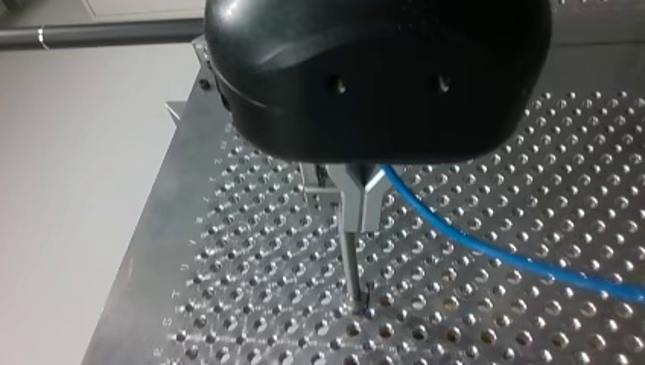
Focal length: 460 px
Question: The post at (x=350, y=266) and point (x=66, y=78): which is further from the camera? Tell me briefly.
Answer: That's point (x=66, y=78).

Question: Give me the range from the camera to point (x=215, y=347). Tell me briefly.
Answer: Roughly 29cm.

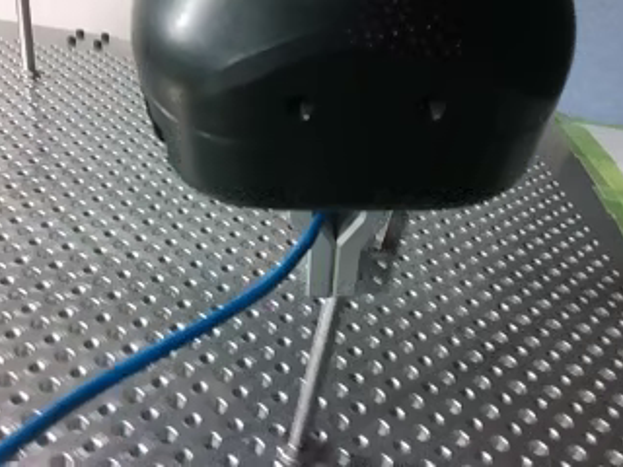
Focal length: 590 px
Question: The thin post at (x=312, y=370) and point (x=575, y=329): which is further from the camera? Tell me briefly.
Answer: That's point (x=575, y=329).

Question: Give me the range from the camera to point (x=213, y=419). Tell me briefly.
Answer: Roughly 28cm.

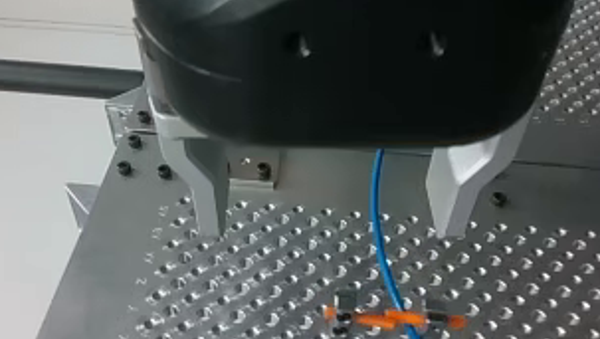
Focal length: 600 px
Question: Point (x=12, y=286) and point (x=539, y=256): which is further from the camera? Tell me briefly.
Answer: That's point (x=12, y=286).

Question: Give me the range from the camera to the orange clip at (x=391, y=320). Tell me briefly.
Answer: Roughly 17cm.

